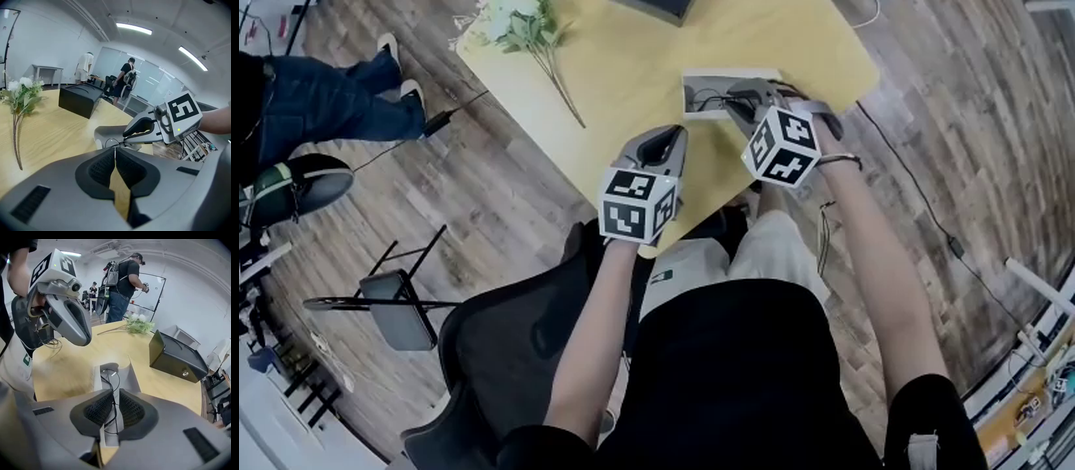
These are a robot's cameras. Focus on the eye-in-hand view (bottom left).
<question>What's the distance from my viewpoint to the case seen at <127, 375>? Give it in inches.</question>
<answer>7.0</answer>
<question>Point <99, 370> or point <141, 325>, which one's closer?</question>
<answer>point <99, 370></answer>
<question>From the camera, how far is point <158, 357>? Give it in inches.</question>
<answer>6.9</answer>
